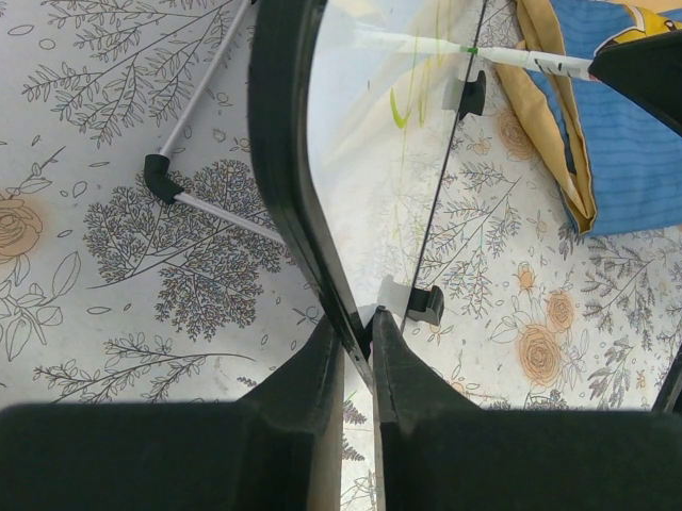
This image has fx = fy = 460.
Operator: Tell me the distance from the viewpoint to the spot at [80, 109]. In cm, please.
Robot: About 22.5 cm.
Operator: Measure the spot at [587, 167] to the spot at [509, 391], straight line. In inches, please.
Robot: Straight line: 7.2 in.
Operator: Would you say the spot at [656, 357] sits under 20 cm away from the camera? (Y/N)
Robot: N
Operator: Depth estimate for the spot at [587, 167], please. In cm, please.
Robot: Approximately 34.0 cm.
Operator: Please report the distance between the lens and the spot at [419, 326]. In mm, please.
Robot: Close to 272 mm.
